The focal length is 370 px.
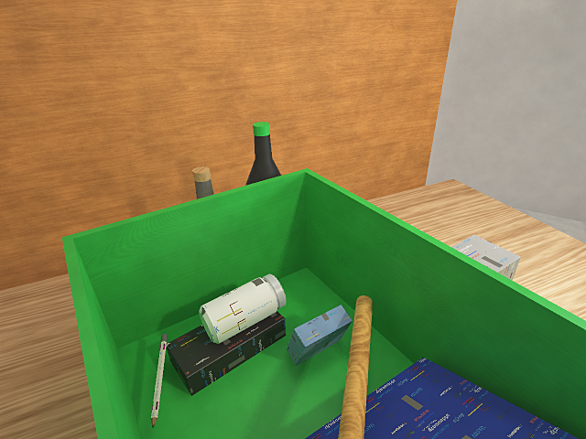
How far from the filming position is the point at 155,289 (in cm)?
58.9

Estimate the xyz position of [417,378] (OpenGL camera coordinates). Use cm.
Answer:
(15.9, -20.4, -46.9)

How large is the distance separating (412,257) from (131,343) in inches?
18.51

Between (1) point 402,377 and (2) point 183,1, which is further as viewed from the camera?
(2) point 183,1

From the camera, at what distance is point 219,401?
1.685 feet

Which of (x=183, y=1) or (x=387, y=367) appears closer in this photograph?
(x=387, y=367)

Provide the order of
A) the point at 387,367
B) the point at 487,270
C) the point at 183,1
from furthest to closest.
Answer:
the point at 183,1
the point at 387,367
the point at 487,270

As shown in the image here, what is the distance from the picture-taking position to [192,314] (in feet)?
2.142

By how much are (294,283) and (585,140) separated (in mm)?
2422

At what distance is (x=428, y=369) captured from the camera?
47.9 centimetres

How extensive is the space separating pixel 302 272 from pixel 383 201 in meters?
0.383

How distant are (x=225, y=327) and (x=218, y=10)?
0.651m

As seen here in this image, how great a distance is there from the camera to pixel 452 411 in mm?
408

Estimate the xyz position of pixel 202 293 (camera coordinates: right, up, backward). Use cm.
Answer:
(-15.9, -13.0, -64.5)

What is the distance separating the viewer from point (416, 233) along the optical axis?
0.474 metres

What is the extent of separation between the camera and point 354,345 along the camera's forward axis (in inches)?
18.35

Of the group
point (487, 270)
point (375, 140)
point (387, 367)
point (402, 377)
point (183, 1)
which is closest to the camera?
point (487, 270)

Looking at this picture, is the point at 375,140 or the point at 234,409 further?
the point at 375,140

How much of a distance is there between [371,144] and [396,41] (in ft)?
0.926

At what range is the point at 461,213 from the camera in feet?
3.112

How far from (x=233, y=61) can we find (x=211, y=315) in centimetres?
58.7

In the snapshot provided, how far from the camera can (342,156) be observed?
1.076 meters

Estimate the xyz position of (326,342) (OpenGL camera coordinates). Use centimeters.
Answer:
(5.1, -18.7, -55.6)
